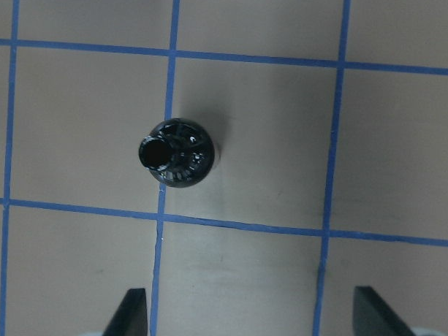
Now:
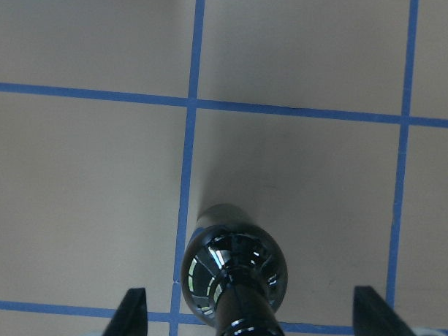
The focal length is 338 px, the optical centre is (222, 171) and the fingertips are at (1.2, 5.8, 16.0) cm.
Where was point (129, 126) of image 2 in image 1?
[126, 71]
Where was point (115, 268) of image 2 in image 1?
[117, 178]
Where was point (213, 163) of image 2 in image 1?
[189, 100]
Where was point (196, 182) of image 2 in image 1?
[176, 115]
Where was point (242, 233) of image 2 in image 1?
[188, 124]
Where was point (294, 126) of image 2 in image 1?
[251, 70]
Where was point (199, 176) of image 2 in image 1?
[178, 110]
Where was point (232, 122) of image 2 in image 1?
[202, 68]
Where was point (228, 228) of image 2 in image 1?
[179, 120]
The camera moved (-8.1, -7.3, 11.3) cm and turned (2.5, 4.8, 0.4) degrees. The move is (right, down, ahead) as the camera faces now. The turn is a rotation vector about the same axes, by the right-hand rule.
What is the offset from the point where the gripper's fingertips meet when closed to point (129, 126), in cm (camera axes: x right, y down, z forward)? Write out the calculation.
Match in image 1: (126, 71)
Lens distortion: small
Without the rotation = (126, 71) rotated by (-2.5, -4.8, -0.4) degrees = (95, 85)
Shift in y = 85 - 126 = -41 px
Pixels from centre = 85 - 171 = -86 px
Depth = (focal length · move down - pixels from centre · move ahead) / shift = (338 · (-7.3) - (-86) · 11.3) / (-41) = (-2467.4 - (-971.8)) / (-41) = -1495.6 / (-41) = 36.5 cm
Right of the camera = (x - centre x) · depth / focal length = (129 - 222) · 36.5 / 338 = -10.0 cm
Down from the camera = (y - centre y) · depth / focal length = (126 - 171) · 36.5 / 338 = -4.9 cm
Offset = (right, down, depth) - fingertips = (-10.0, -4.9, 36.5) - (1.2, 5.8, 16.0) = (-11.2, -10.7, 20.5) cm
Between the fingers? no
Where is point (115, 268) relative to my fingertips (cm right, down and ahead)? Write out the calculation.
Match in image 1: (117, 178)
Lens distortion: small
Without the rotation = (117, 178) rotated by (-2.5, -4.8, -0.4) degrees = (85, 194)
Shift in y = 194 - 268 = -74 px
Pixels from centre = 194 - 171 = 23 px
Depth = (focal length · move down - pixels from centre · move ahead) / shift = (338 · (-7.3) - 23 · 11.3) / (-74) = (-2467.4 - 259.9) / (-74) = -2727.3 / (-74) = 36.9 cm
Right of the camera = (x - centre x) · depth / focal length = (115 - 222) · 36.9 / 338 = -11.7 cm
Down from the camera = (y - centre y) · depth / focal length = (268 - 171) · 36.9 / 338 = 10.6 cm
Offset = (right, down, depth) - fingertips = (-11.7, 10.6, 36.9) - (1.2, 5.8, 16.0) = (-12.9, 4.8, 20.9) cm
Between the fingers? no
